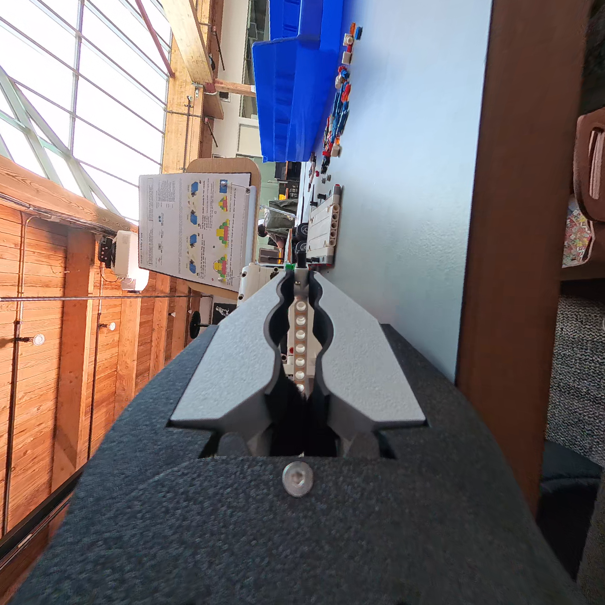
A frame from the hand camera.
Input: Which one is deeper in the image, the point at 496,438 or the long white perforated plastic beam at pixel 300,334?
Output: long white perforated plastic beam at pixel 300,334
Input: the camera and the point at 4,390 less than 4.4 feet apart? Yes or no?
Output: No
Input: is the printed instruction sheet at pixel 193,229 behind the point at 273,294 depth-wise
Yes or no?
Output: Yes
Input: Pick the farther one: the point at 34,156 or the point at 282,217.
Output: point at 34,156
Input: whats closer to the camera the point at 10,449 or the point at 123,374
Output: point at 10,449
